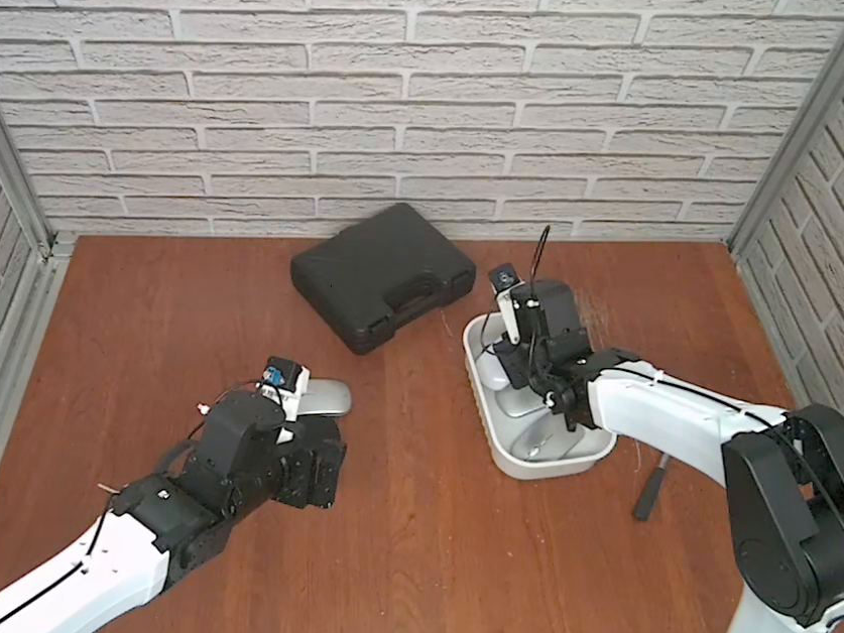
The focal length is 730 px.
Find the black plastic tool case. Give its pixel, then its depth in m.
(368, 279), 1.112 m
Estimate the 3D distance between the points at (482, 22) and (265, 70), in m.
0.304
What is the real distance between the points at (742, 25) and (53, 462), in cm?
108.7
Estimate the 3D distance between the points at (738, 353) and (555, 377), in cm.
51.7
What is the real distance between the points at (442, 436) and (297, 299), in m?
0.318
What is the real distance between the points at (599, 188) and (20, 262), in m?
0.966
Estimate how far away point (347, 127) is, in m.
1.107
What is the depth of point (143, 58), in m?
1.018
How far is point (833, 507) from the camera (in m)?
0.523
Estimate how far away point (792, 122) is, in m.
1.080
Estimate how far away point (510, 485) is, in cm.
95.2
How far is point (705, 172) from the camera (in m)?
1.165
